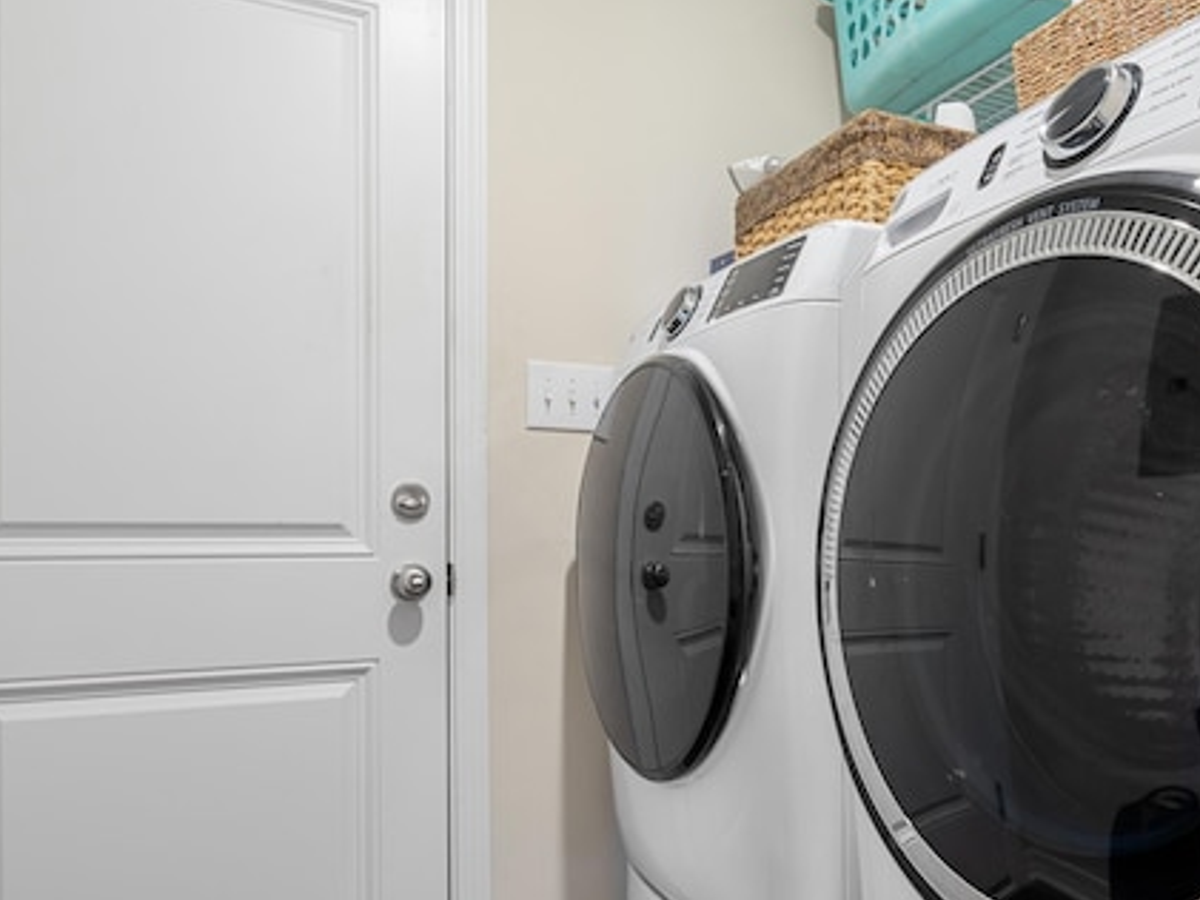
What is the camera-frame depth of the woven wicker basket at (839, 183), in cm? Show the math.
Edge pixels: (738, 256), (942, 125)
True size across the line of sight: about 29.4 cm
Size in pixels = sqrt((942 - 738)^2 + (256 - 125)^2) = 242 px
Focal length: about 940 px
Distance from the camera = focal length * true size / size in pixels = 940 * 29.4 / 242 = 114.2 cm
